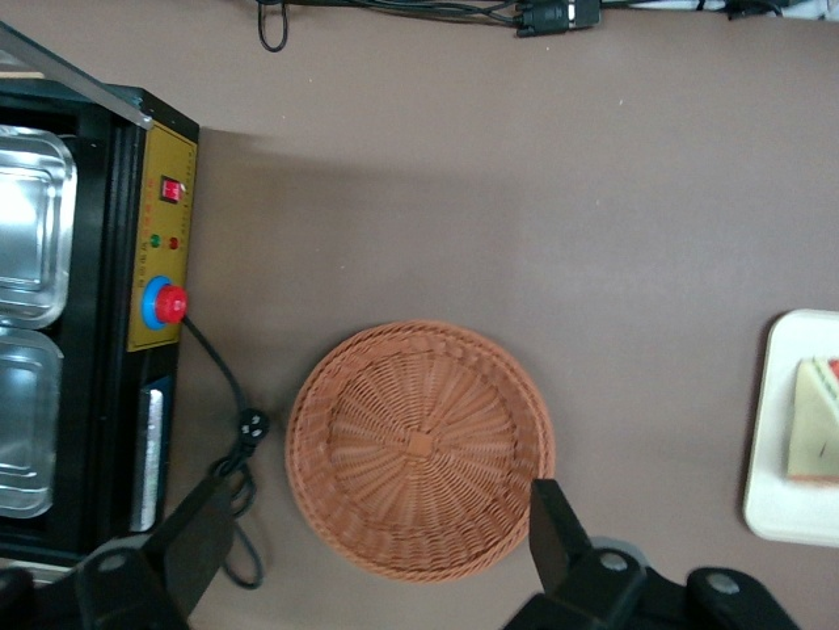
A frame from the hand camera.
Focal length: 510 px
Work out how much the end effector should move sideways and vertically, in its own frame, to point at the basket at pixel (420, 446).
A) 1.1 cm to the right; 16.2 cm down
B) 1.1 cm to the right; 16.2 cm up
A)
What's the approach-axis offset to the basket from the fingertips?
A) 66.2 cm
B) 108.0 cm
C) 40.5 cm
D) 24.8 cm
C)
